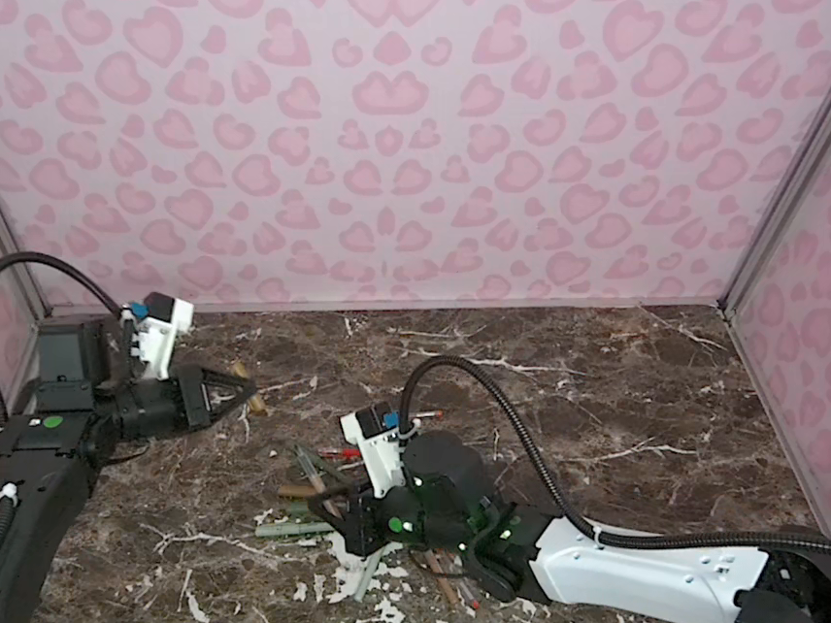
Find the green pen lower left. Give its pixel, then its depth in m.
(282, 528), 0.963 m
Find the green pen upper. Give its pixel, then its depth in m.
(356, 483), 0.754 m
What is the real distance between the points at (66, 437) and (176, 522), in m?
0.424
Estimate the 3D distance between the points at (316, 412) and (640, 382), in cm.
50.2
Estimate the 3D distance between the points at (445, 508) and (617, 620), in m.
0.375
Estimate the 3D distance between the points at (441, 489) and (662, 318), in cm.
74.1
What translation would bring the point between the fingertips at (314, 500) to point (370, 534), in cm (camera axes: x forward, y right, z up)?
-8.4, 6.1, -1.9
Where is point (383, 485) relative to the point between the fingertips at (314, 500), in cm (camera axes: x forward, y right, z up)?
-7.4, 7.5, 2.8
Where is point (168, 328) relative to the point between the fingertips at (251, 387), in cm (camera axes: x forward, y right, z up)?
-4.9, -7.9, 6.2
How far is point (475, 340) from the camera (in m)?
1.190
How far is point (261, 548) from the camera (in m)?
0.954
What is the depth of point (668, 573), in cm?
52.3
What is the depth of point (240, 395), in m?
0.771
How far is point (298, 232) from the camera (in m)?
1.157
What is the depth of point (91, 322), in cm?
65.3
